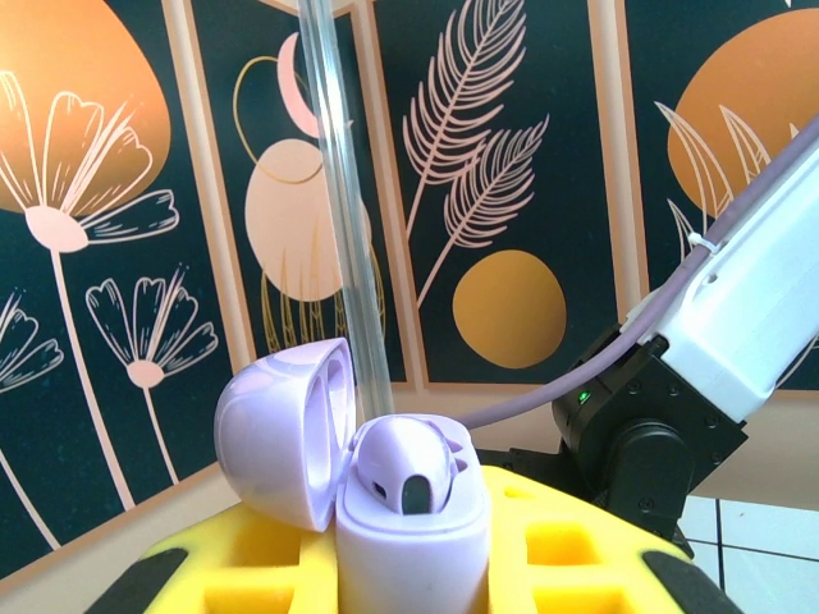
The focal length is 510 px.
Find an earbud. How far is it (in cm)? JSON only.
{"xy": [407, 470], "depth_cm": 6.3}
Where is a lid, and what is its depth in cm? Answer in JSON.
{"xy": [286, 412], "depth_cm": 6.4}
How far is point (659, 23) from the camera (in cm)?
59.6
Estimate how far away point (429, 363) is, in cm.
85.0
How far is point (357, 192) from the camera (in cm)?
84.9
